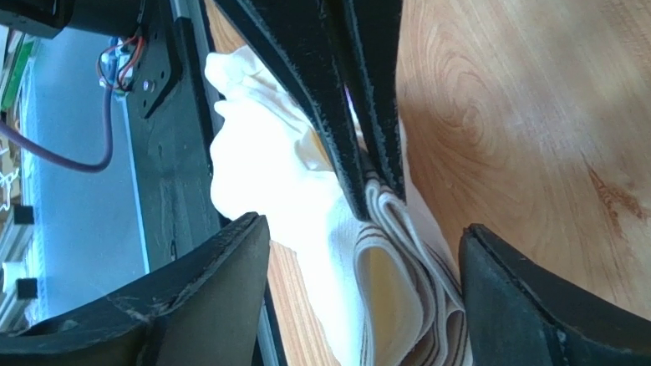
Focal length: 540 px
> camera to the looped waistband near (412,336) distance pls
14.1 centimeters
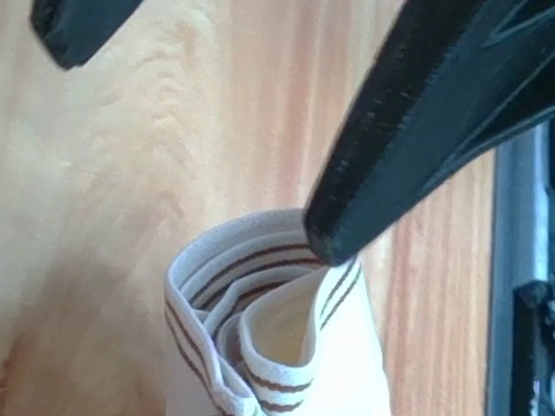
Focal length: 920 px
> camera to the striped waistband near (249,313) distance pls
15.7 centimeters
